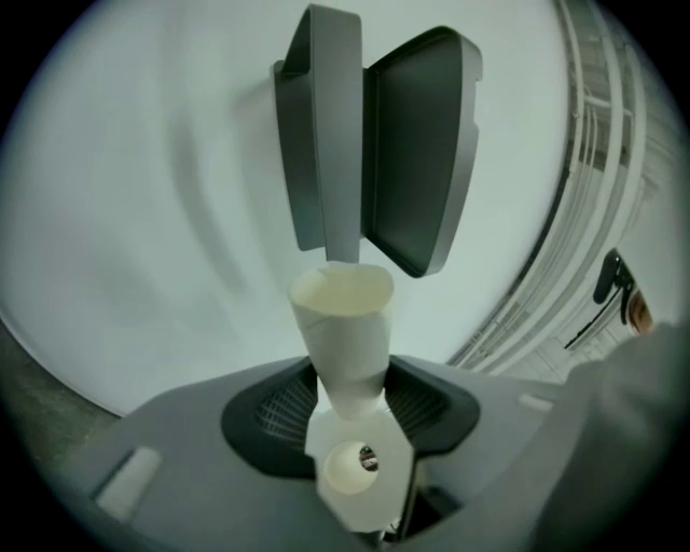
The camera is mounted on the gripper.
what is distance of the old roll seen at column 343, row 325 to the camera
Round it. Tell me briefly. Approximately 7 cm.
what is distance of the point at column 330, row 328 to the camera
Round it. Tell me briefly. Approximately 7 cm.
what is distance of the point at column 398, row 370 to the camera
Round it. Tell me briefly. Approximately 9 cm.
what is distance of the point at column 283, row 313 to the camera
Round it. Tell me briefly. Approximately 19 cm.
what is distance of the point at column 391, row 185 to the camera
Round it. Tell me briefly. Approximately 13 cm.
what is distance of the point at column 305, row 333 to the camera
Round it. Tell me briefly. Approximately 8 cm.
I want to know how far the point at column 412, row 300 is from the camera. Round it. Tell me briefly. Approximately 27 cm.
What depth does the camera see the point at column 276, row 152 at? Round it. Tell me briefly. Close to 10 cm.
